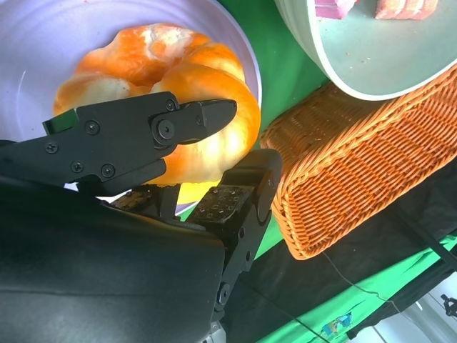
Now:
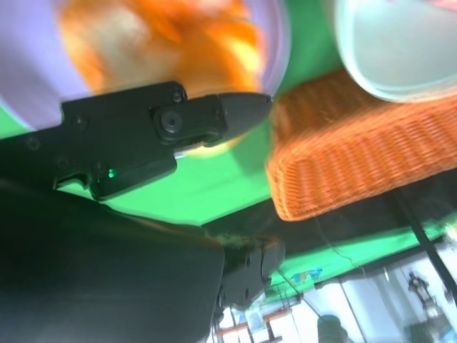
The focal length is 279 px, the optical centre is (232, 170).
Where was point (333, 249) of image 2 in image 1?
[356, 286]
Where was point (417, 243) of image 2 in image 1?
[439, 258]
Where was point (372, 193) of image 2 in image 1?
[378, 209]
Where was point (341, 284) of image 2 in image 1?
[375, 326]
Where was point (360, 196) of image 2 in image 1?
[367, 215]
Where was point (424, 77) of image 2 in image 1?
[392, 77]
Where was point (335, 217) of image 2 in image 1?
[347, 251]
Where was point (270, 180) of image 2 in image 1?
[278, 215]
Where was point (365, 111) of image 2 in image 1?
[349, 121]
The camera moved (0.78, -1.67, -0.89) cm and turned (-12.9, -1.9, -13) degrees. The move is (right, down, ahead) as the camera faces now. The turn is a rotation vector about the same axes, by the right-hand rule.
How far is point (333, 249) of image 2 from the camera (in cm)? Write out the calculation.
Match in image 1: (356, 286)
Lens distortion: small
Without the rotation = (356, 286) rotated by (12.9, 1.9, 13) degrees = (337, 243)
Disparity in y = 243 - 249 = -6 px, too small to triangulate
Depth: about 77.9 cm
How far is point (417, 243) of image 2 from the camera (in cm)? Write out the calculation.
Match in image 1: (439, 258)
Lens distortion: small
Without the rotation = (439, 258) rotated by (12.9, 1.9, 13) degrees = (423, 237)
Disparity in x = 423 - 417 = 6 px, too small to triangulate
Depth: about 87.8 cm
